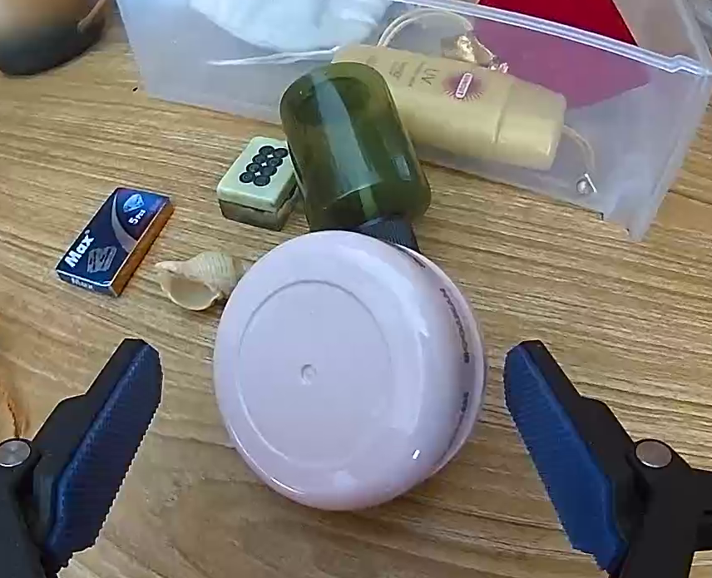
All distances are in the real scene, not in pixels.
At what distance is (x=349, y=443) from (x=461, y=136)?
0.134m

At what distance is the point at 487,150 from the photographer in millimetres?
189

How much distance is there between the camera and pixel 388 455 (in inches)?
3.74

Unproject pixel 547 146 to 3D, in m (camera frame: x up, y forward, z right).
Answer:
(0.051, 0.175, 0.071)

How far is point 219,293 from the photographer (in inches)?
6.26

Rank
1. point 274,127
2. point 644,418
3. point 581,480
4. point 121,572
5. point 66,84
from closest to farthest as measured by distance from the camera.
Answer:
point 581,480 < point 121,572 < point 644,418 < point 274,127 < point 66,84

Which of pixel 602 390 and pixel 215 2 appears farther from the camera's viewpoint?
pixel 215 2

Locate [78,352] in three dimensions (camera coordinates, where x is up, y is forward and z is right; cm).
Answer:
(-2.4, 15.4, -9.2)

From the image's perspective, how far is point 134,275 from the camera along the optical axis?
6.84 inches

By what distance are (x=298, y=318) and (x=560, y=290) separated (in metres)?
0.105

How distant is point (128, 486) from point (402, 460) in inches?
3.30

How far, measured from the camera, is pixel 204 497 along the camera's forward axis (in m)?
0.129

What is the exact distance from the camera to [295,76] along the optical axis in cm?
19.6

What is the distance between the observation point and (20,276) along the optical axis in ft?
0.565

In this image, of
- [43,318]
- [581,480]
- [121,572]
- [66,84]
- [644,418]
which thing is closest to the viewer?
[581,480]

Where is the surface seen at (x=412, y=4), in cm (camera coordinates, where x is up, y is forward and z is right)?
(9.2, 14.8, 1.9)

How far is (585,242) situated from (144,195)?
17.4 centimetres

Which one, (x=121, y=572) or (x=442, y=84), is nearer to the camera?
(x=121, y=572)

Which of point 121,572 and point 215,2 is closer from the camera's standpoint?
point 121,572

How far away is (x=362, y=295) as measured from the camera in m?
0.100

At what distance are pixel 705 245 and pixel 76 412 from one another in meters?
0.225

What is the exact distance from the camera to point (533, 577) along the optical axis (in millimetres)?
114

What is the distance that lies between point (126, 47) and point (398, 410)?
0.304m
